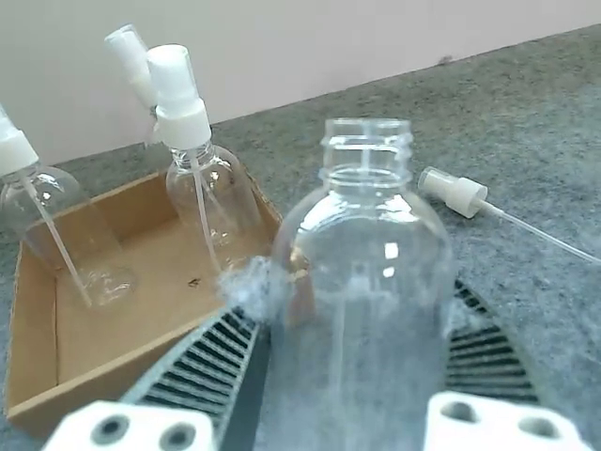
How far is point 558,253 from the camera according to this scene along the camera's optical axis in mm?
246

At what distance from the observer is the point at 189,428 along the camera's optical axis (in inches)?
3.03

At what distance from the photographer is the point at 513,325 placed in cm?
21.8

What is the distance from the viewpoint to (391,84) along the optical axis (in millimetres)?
434

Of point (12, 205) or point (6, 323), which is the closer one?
point (12, 205)

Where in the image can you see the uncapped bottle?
(362, 272)

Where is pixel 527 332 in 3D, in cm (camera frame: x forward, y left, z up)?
(21.5, -11.5, -5.4)

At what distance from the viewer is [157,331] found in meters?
0.254

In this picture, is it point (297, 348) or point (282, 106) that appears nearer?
point (297, 348)

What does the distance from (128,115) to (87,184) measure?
0.263 feet

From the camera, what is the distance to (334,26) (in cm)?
40.4

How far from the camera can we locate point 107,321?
0.875 ft

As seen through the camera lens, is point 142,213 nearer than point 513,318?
No

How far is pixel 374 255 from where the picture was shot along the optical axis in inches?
3.95

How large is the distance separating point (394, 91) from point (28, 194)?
32.9 cm

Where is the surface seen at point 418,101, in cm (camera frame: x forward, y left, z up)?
(40.1, -11.2, 11.7)

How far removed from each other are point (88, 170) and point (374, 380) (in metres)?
0.399

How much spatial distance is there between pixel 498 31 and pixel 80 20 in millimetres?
400
